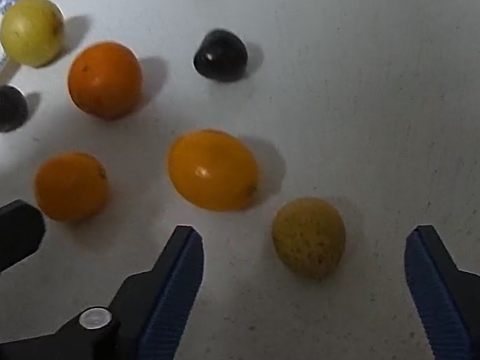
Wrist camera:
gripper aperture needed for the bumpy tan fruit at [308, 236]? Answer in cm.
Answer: 2.6cm
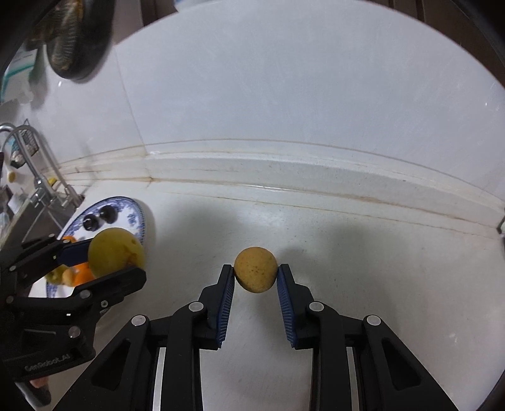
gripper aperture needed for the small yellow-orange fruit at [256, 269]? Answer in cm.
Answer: 2.6cm
